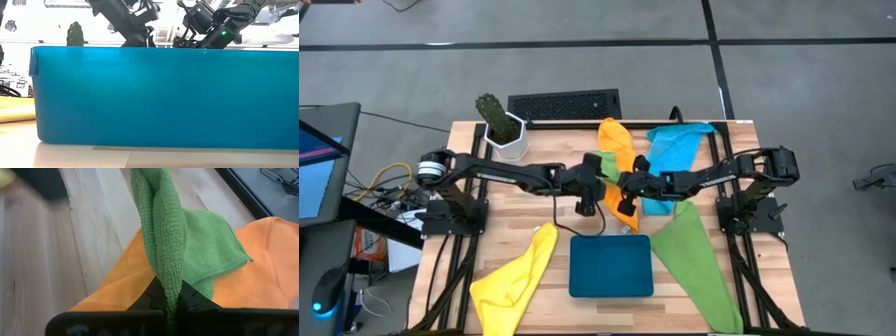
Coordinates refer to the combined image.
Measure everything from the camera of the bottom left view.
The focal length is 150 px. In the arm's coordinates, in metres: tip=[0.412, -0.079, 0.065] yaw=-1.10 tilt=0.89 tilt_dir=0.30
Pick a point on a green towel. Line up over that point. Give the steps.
Green towel: pixel (163, 233)
Spot straight below the gripper: (164, 278)
Offset right in the image ≈ -0.012 m
Offset up in the image ≈ 0.010 m
Image right, in the arm's axes = (cos(yaw), sin(yaw)) = (cos(-1.10), sin(-1.10)) = (0.454, -0.891)
Image up, in the arm's axes = (-sin(yaw), cos(yaw)) = (0.891, 0.454)
Move = offset right × image right + offset up × image up = -0.012 × (0.454, -0.891) + 0.010 × (0.891, 0.454) = (0.003, 0.015) m
New position = tip + move = (0.412, -0.079) + (0.003, 0.015) = (0.415, -0.064) m
Distance to move = √(0.003² + 0.015²) = 0.015 m
Lined up already (within 0.02 m)? 0.015 < 0.02, so yes
